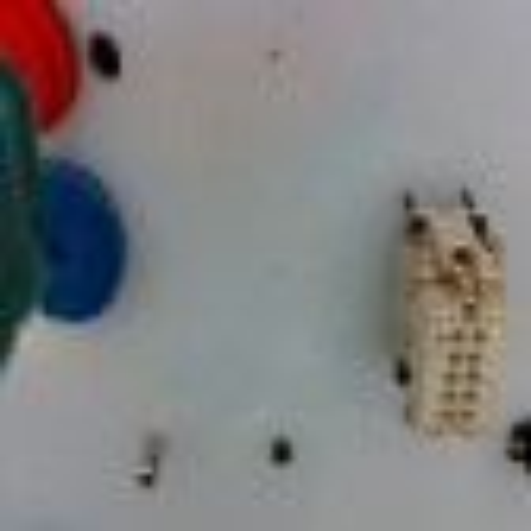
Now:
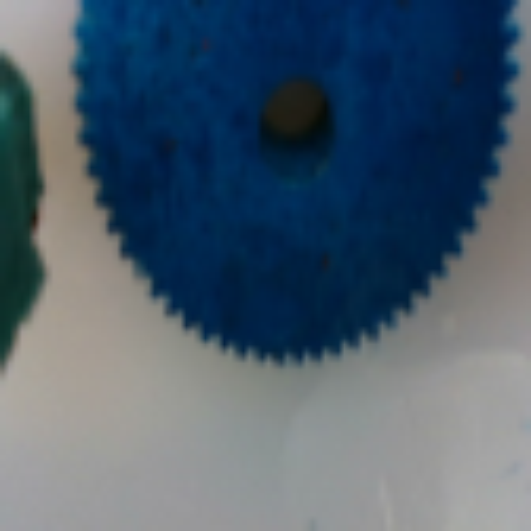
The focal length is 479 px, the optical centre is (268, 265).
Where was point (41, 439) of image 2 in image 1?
[312, 375]
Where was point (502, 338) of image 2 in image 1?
out of view
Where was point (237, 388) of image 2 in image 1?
out of view
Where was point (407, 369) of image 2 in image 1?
out of view
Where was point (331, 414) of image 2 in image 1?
out of view
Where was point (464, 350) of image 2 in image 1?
out of view
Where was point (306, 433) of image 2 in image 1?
out of view
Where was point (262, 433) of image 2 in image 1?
out of view
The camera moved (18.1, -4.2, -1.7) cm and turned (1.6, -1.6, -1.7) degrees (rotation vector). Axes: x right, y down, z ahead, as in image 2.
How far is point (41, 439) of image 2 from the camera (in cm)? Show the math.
In image 1: (312, 375)
Lens distortion: too large to triangulate
Estimated depth ≈ 28.7 cm
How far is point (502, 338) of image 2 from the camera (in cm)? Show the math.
In image 1: out of view, so can't triangulate
Estimated depth ≈ 24.9 cm
